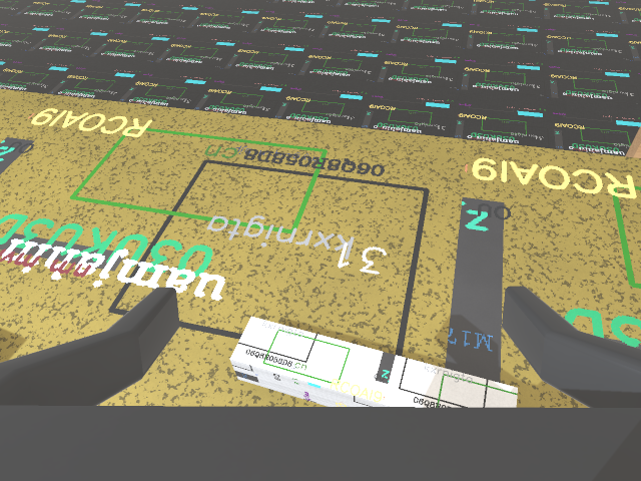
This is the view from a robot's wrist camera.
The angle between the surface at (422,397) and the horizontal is 0°.
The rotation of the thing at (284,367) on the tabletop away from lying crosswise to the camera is 19°.
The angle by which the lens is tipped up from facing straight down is 42°.
